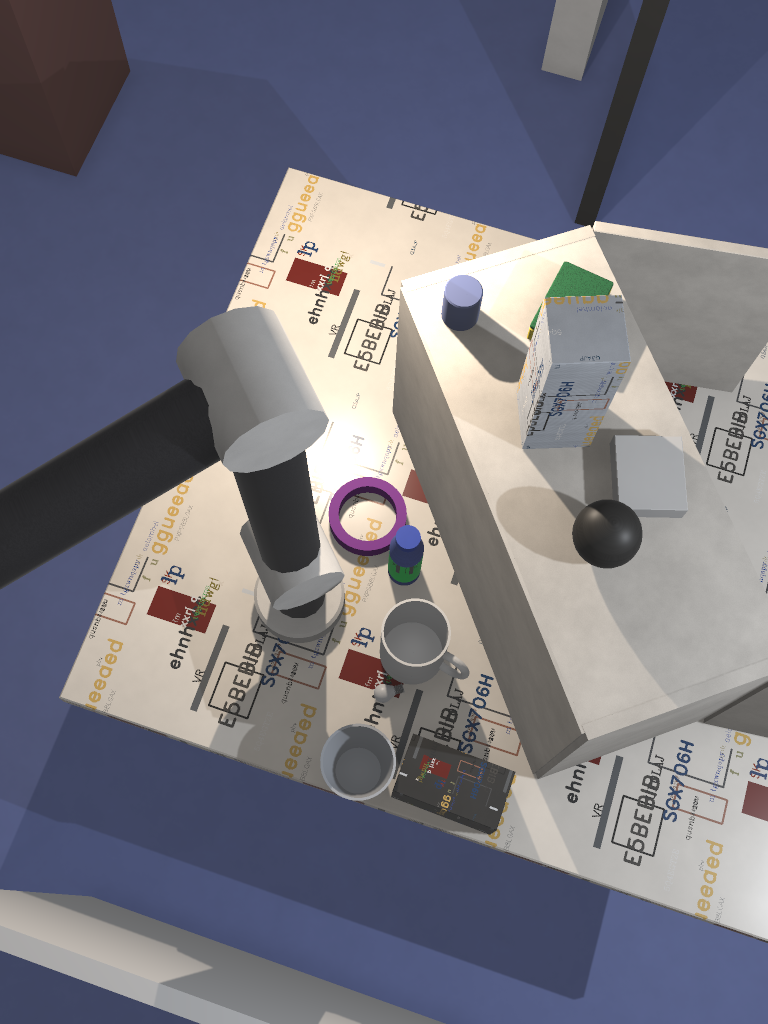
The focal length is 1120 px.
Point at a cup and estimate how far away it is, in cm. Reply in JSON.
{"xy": [358, 762], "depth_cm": 137.6}
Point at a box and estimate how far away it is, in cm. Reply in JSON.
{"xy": [649, 474], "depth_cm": 114.2}
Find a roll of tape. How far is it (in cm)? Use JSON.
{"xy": [360, 488], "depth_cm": 148.2}
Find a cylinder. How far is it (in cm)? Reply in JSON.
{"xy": [461, 302], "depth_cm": 117.5}
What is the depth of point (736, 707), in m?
1.29
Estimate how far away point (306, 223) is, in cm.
164.1
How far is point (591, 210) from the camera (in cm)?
235.3
